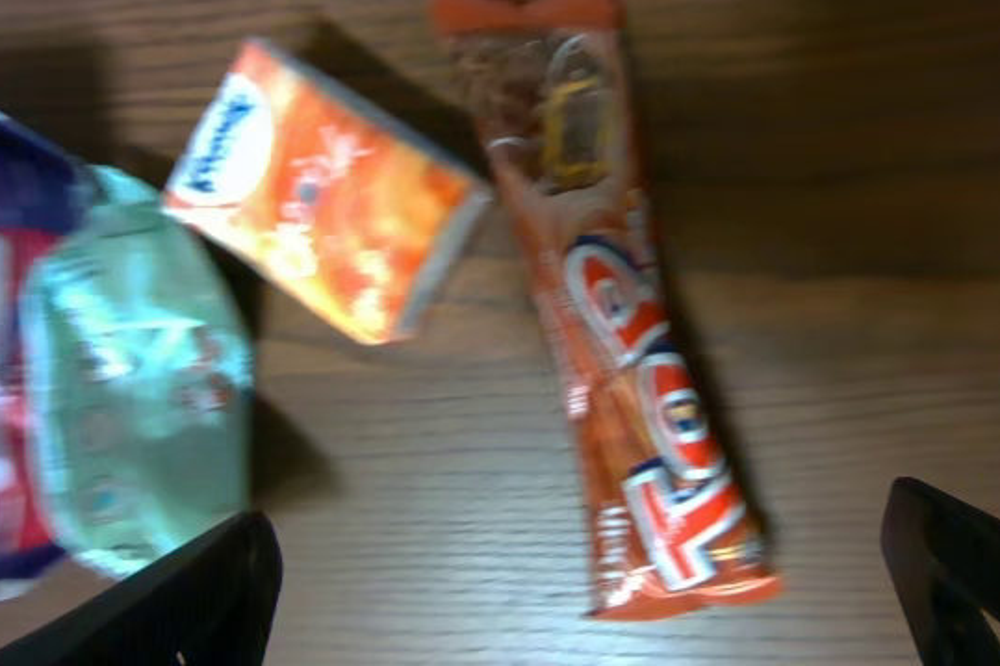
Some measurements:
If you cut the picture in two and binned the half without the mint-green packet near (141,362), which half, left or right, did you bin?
right

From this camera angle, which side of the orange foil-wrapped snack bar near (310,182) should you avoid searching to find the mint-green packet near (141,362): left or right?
right

